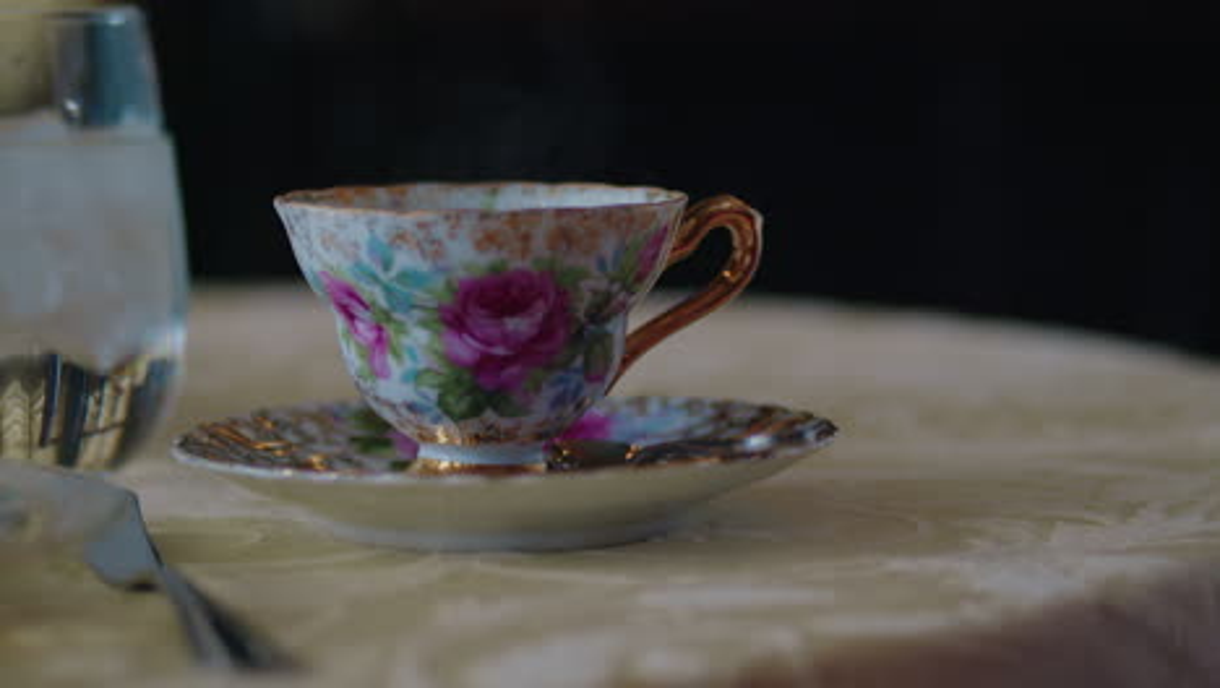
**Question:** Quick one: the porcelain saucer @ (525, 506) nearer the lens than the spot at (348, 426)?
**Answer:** yes

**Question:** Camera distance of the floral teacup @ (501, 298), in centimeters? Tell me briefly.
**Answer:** The depth of the floral teacup @ (501, 298) is 54.5 centimeters.

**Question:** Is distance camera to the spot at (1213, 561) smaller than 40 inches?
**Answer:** yes

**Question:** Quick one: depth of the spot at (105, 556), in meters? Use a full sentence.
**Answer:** Looking through the camera, the spot at (105, 556) is about 0.506 meters away.

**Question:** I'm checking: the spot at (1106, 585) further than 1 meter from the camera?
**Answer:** no

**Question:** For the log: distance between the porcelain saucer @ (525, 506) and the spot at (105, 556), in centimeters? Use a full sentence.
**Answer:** The vector from the porcelain saucer @ (525, 506) to the spot at (105, 556) has a length of 8.5 centimeters.

